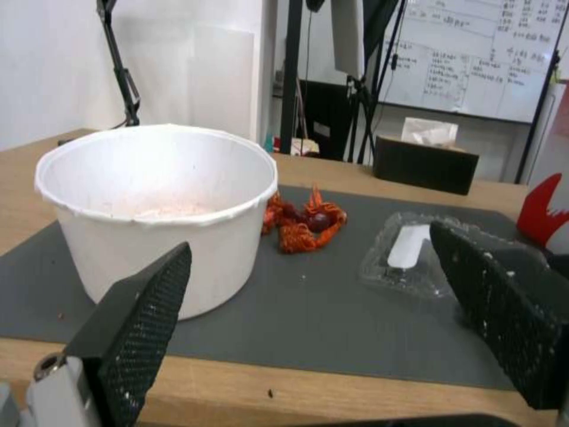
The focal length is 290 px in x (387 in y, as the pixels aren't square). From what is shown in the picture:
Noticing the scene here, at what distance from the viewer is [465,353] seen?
271 millimetres

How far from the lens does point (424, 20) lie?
2.314 metres

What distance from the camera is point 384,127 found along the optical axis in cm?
266.1

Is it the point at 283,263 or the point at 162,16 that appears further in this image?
the point at 162,16

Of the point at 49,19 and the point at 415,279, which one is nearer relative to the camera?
the point at 415,279

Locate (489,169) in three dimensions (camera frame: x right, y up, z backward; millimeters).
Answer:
(2026, 354, -2831)

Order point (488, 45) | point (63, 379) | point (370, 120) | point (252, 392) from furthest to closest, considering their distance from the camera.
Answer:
point (488, 45) > point (370, 120) > point (252, 392) > point (63, 379)

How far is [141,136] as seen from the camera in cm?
37.7

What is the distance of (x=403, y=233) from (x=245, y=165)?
23.3 cm

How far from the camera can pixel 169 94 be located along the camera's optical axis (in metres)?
0.779

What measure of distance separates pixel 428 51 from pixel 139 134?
2.606m

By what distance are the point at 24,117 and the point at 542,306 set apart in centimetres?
107.9

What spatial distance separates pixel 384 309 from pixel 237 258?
0.162 metres

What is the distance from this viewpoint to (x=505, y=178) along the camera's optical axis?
2.846 meters

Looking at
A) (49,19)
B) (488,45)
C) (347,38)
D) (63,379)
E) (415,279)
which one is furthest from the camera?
(488,45)

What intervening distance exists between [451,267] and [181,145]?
0.372m

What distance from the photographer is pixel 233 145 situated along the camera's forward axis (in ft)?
1.294

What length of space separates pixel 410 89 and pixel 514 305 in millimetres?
2706

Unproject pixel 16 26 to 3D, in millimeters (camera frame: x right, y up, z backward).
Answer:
(-672, 360, -725)

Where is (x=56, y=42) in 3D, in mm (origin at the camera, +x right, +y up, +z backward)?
(-585, 337, -737)

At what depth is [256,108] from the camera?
2.544 ft

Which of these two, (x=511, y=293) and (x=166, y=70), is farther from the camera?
(x=166, y=70)

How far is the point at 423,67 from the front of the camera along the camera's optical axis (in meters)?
2.401
